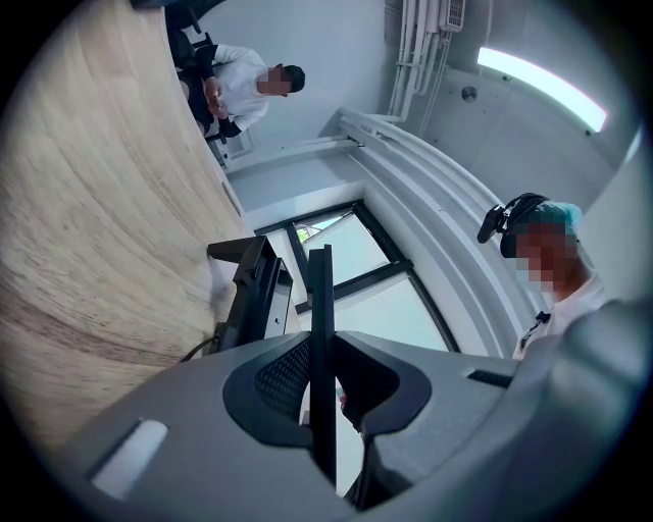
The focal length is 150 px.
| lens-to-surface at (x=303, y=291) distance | 1237mm |
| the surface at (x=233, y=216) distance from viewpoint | 341mm |
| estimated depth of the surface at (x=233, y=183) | 1578mm |
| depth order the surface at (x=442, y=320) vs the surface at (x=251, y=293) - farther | The surface at (x=442, y=320) |
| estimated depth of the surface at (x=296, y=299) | 1199mm |
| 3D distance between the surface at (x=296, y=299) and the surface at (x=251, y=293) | 1087mm |
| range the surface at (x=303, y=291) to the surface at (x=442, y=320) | 1184mm |
